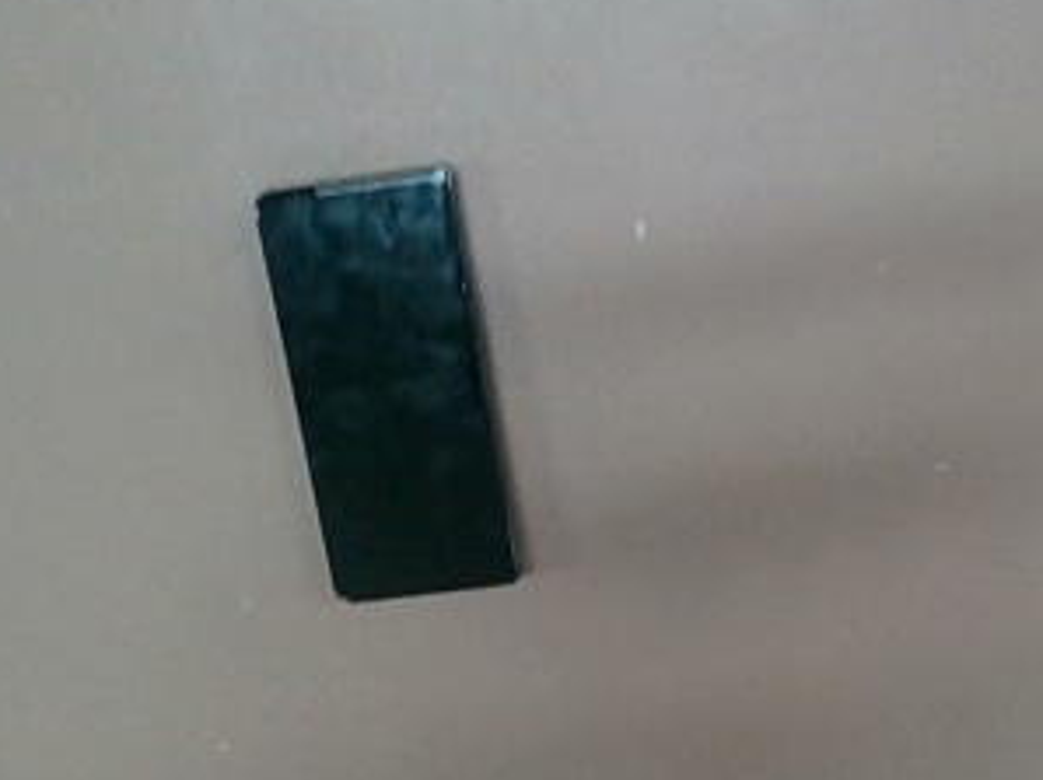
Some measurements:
- What's the minimum gripper opening that fits around the phone @ [365, 250] in m?
= 0.072
- Longest visible extent of the phone @ [365, 250] in m?
= 0.156
